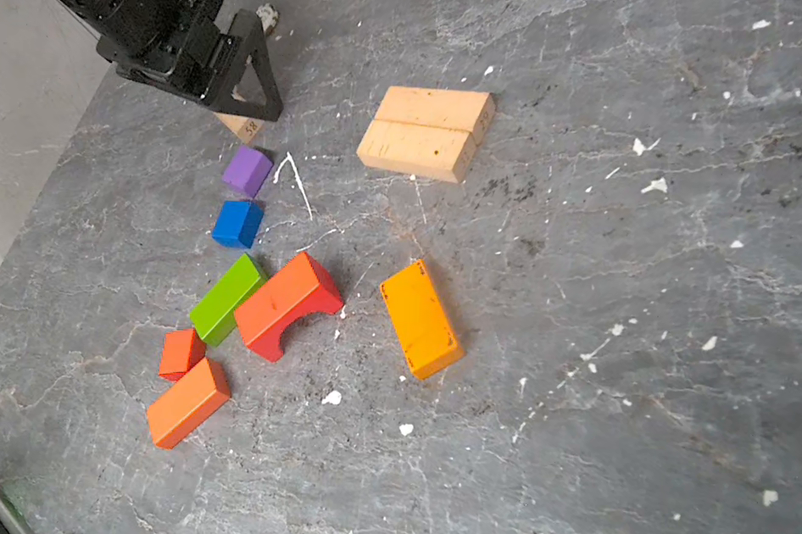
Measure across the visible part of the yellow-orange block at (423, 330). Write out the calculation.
Physical span ~ 5.9 cm
Edge pixels: (397, 273), (441, 370)
Span in pixels = sqrt((441 - 397)**2 + (370 - 273)**2) = 107 px
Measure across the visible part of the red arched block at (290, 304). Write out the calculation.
Physical span ~ 6.4 cm
Edge pixels: (245, 342), (328, 274)
Span in pixels = sqrt((328 - 245)**2 + (342 - 274)**2) = 107 px
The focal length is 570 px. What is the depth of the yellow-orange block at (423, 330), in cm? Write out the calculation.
Distance = focal length * physical span / span in pixels = 570 * 5.9 / 107 = 31.4 cm
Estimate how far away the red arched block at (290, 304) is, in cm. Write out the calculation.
Distance = focal length * physical span / span in pixels = 570 * 6.4 / 107 = 34.1 cm
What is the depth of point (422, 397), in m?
0.308
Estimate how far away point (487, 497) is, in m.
0.273
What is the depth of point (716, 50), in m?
0.286
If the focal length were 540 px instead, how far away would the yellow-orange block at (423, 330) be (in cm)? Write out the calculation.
Distance = focal length * physical span / span in pixels = 540 * 5.9 / 107 = 29.8 cm
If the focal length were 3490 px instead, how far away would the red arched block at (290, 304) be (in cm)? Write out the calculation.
Distance = focal length * physical span / span in pixels = 3490 * 6.4 / 107 = 208.7 cm
